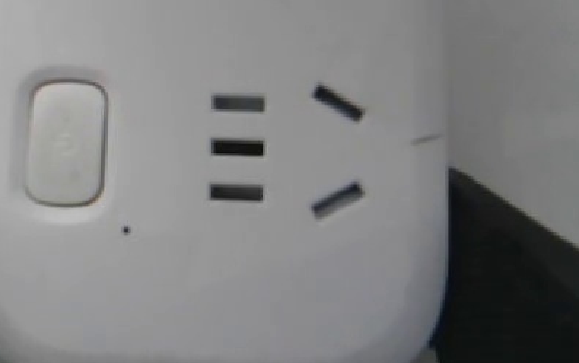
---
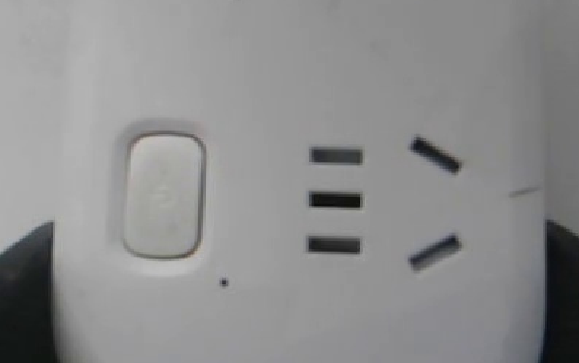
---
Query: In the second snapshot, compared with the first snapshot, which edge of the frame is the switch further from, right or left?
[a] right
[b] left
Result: b
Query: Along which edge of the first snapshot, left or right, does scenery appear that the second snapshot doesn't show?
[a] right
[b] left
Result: a
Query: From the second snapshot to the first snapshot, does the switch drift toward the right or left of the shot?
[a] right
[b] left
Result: b
